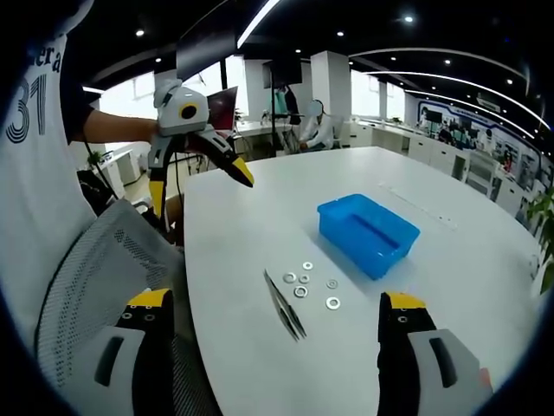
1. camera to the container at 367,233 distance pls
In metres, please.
0.335
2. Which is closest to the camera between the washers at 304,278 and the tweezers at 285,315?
tweezers
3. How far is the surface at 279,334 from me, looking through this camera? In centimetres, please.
18.7
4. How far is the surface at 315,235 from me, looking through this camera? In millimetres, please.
347
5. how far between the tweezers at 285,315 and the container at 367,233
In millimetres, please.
230
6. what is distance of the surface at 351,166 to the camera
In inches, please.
27.3
